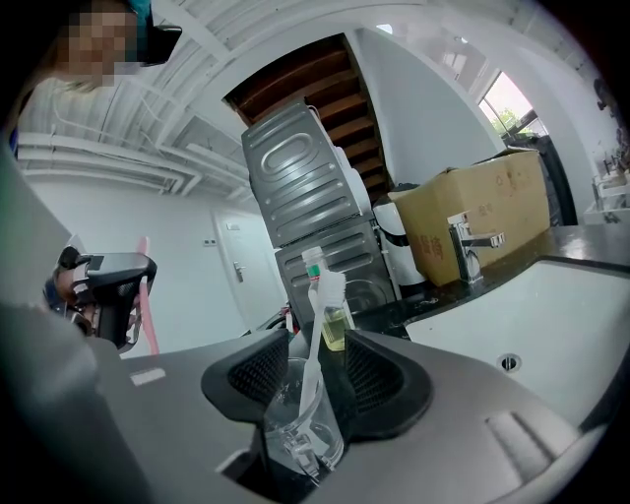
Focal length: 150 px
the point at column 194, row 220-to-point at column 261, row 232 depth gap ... 1.4 metres.
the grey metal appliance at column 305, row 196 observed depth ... 0.7 metres.
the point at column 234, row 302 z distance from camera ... 2.1 metres.
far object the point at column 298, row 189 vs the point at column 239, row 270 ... The point at column 239, row 270.
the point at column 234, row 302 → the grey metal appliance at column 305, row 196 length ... 2.1 metres.
